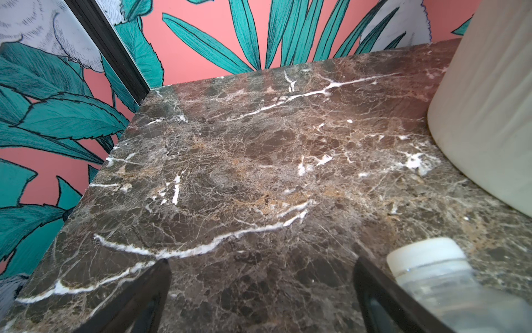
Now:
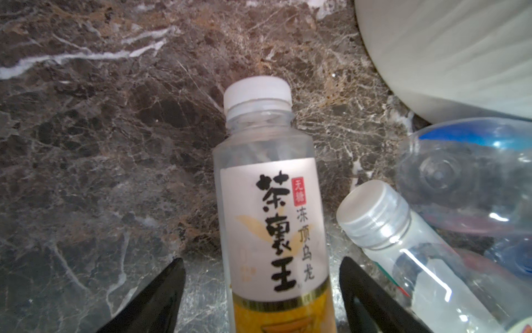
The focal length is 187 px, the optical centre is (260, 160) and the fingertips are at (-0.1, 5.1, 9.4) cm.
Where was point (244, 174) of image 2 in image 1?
out of view
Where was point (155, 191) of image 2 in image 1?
out of view
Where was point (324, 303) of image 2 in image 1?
out of view
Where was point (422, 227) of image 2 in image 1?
out of view
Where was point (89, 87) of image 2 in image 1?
[257, 254]
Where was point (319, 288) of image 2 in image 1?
out of view
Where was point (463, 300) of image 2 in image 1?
out of view
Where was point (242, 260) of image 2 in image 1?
out of view
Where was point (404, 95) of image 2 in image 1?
out of view
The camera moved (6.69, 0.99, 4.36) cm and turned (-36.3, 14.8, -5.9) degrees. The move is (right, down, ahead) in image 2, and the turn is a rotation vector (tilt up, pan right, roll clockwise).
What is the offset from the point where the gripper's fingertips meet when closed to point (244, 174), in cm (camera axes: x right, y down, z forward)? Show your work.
Match in image 1: out of view, so can't triangulate
Depth by eye: about 8.5 cm
Right of the camera = (x - centre x) * depth / focal length = (244 - 260) * 8.5 / 187 = -0.7 cm
Down from the camera = (y - centre y) * depth / focal length = (174 - 160) * 8.5 / 187 = 0.6 cm
Offset = (right, down, depth) - fingertips = (-0.7, 0.6, 8.5) - (-0.1, 5.1, 9.4) = (-0.6, -4.5, -0.9) cm
Between the fingers? no
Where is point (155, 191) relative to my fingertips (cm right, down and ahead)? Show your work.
Match in image 1: out of view, so can't triangulate
Depth by eye: about 12.9 cm
Right of the camera = (x - centre x) * depth / focal length = (155 - 260) * 12.9 / 187 = -7.2 cm
Down from the camera = (y - centre y) * depth / focal length = (191 - 160) * 12.9 / 187 = 2.1 cm
Offset = (right, down, depth) - fingertips = (-7.2, 2.1, 12.9) - (-0.1, 5.1, 9.4) = (-7.1, -3.0, 3.5) cm
Between the fingers? no
